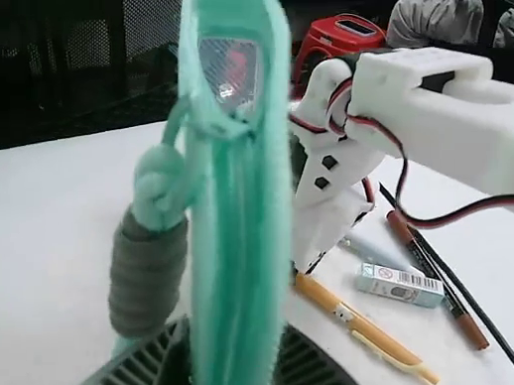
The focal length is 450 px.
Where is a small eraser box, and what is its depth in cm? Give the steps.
Pixel: (400, 283)
Edges: (358, 275), (443, 296)
Apparent span = sqrt((443 - 358)^2 + (296 - 275)^2) = 88 px
Real span ≈ 6.2 cm
Depth = focal length * real span / apparent span = 450 * 6.2 / 88 = 31.7 cm
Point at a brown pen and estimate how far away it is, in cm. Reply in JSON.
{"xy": [470, 328], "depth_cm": 31.5}
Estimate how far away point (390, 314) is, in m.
0.328
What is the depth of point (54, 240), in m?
0.352
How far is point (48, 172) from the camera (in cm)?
41.2
